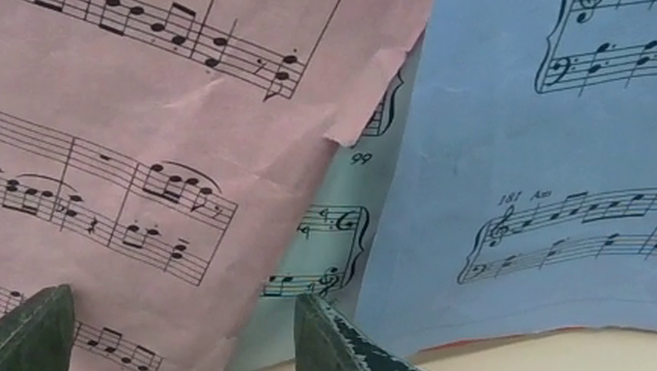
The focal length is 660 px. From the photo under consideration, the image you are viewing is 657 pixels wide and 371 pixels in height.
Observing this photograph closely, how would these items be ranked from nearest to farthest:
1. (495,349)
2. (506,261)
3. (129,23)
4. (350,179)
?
(129,23), (350,179), (506,261), (495,349)

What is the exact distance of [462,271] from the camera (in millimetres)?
152

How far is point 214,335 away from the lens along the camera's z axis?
0.147m

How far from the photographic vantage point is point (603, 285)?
0.174m

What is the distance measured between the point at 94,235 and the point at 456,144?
77mm

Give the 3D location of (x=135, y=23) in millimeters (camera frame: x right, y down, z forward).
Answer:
(-34, -28, 110)

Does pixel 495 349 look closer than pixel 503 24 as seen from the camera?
No

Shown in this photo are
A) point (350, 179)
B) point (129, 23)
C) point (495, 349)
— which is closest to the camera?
point (129, 23)

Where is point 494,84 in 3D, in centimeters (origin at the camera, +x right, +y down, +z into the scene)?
(2.7, -1.7, 11.8)

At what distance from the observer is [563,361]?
18.8cm

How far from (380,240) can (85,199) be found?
0.062 metres

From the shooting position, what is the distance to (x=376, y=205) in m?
0.137

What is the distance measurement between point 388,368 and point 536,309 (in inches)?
3.50

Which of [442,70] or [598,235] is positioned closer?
[442,70]

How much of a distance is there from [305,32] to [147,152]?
1.52 inches

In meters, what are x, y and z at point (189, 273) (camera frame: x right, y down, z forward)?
(-0.030, 0.019, 0.139)

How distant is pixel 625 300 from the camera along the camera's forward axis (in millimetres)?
179

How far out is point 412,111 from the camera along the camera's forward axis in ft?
0.390

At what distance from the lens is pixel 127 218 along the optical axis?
0.134 meters

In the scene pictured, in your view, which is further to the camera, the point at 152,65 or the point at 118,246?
the point at 118,246

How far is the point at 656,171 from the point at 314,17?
0.081 meters

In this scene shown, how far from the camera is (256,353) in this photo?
0.164 m

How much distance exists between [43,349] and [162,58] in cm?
5.7
